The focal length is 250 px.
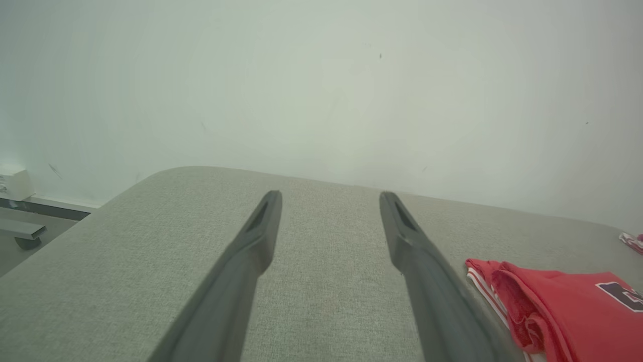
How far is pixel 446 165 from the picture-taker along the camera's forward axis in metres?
0.66

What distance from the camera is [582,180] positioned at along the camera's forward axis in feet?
2.20

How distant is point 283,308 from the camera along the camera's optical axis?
223 millimetres

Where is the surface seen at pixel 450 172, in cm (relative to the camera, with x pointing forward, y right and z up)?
(67.1, 35.3, 5.0)

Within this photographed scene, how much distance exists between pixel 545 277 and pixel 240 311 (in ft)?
1.20

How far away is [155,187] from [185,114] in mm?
292

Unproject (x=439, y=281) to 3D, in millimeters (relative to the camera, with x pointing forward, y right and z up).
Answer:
(67, 32, -25)

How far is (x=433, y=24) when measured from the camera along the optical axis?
52.7cm

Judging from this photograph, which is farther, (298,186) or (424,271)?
(298,186)

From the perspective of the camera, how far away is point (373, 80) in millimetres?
576

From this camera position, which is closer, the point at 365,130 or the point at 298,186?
the point at 298,186

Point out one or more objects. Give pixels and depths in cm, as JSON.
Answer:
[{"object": "jersey", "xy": [557, 306], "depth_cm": 22.1}]

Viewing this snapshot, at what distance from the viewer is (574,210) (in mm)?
714

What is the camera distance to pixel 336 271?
0.877ft

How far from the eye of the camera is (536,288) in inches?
9.17

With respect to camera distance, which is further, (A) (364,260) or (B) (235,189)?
(B) (235,189)

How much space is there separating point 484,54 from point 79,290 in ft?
2.63

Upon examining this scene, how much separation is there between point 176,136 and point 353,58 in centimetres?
48.7
